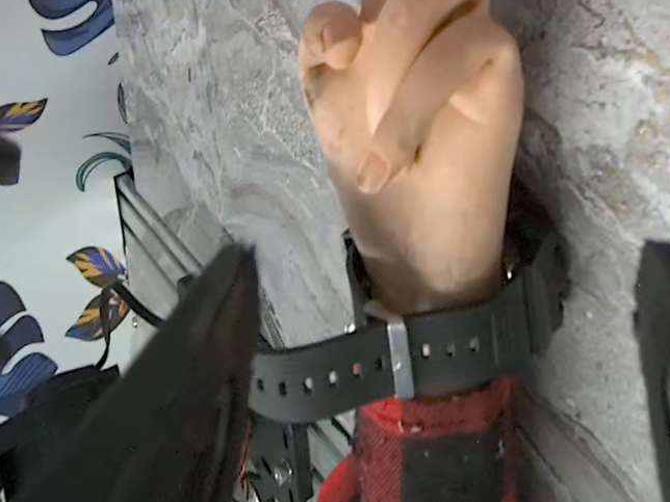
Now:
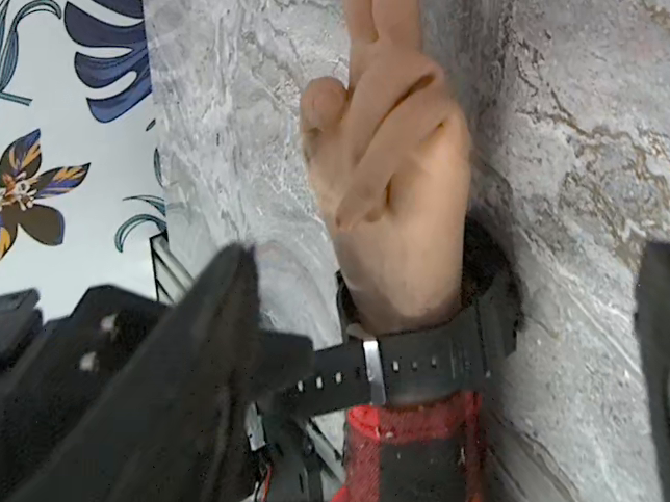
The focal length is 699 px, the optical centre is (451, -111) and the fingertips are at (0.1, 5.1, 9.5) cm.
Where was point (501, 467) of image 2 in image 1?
[534, 450]
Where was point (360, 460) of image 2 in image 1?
[378, 457]
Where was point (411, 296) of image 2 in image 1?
[445, 268]
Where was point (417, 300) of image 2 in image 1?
[452, 273]
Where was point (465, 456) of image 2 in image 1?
[503, 449]
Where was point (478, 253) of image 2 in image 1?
[517, 213]
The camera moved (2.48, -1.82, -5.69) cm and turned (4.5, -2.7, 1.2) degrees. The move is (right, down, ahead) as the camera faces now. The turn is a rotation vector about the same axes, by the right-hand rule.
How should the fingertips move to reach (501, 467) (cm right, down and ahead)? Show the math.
Same point in image 1: (534, 450)
Lens distortion: small
Without the rotation = (534, 450) rotated by (-4.5, 2.7, -1.2) degrees = (588, 549)
Disparity in x = 588 - 501 = 87 px
Pixels from centre = 588 - 451 = 137 px
Depth = (focal length * move right - pixels from centre * move ahead) / disparity = (699 * 2.48 - 137 * (-5.69)) / 87 = (1733.52 - (-779.53)) / 87 = 2513.05 / 87 = 28.9 cm
Right of the camera: about 2.1 cm
Down from the camera: about 22.4 cm
From the fingertips = (right, down, depth) - fingertips = (2.1, 22.4, 28.9) - (0.1, 5.1, 9.5) = (2.0, 17.3, 19.4) cm
Would closing now pinch that exact spot? no
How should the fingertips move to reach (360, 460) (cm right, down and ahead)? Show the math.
Same point in image 1: (378, 457)
Lens distortion: small
Without the rotation = (378, 457) rotated by (-4.5, 2.7, -1.2) degrees = (420, 553)
Disparity in y = 553 - 460 = 93 px
Pixels from centre = 553 - (-111) = 664 px
Depth = (focal length * move down - pixels from centre * move ahead) / disparity = (699 * (-1.82) - 664 * (-5.69)) / 93 = (-1272.18 - (-3778.16)) / 93 = 2505.98 / 93 = 26.9 cm
Right of the camera: about -3.5 cm
Down from the camera: about 20.6 cm
From the fingertips = (right, down, depth) - fingertips = (-3.5, 20.6, 26.9) - (0.1, 5.1, 9.5) = (-3.6, 15.5, 17.4) cm
Would closing now pinch that exact spot? no
